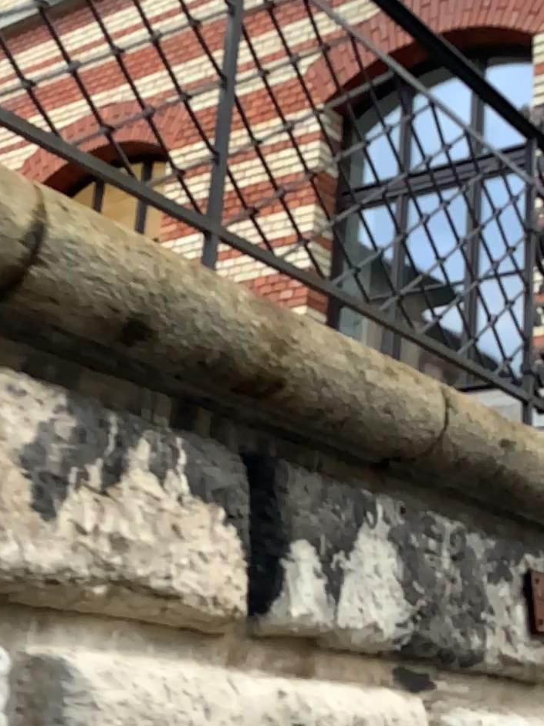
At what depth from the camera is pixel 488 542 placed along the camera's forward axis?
2915 millimetres

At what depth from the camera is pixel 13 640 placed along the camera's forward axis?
1.82 meters

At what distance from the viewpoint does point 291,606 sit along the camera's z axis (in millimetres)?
2290

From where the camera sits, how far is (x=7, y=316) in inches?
73.7

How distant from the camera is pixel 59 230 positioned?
1798 millimetres

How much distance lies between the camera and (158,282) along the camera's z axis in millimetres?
1950

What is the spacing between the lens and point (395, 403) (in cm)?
244

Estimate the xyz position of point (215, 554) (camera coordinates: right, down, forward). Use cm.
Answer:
(-10, 33, 212)

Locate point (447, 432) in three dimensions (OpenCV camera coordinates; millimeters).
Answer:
(376, 149, 2605)

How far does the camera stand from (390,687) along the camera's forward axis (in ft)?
8.17

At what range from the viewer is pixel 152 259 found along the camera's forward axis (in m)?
1.97
